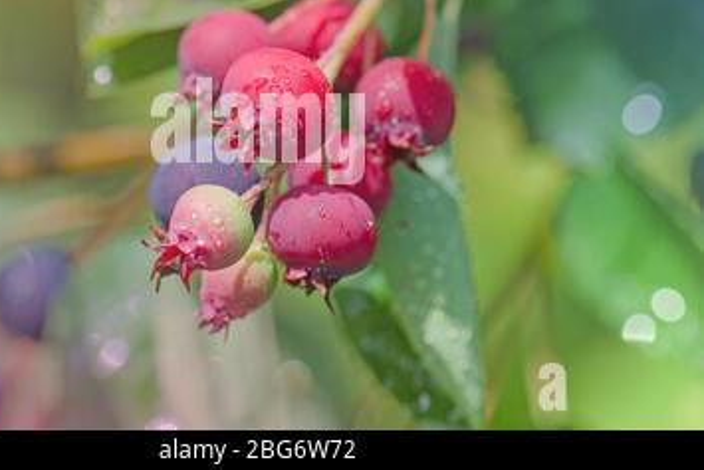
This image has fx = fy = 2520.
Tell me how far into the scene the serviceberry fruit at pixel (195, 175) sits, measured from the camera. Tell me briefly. Looks like 23.8 centimeters.
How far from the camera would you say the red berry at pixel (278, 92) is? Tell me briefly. Somewhere near 22.6 centimeters.
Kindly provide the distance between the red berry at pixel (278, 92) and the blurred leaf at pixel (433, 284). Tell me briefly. The distance is about 3.8 centimeters.
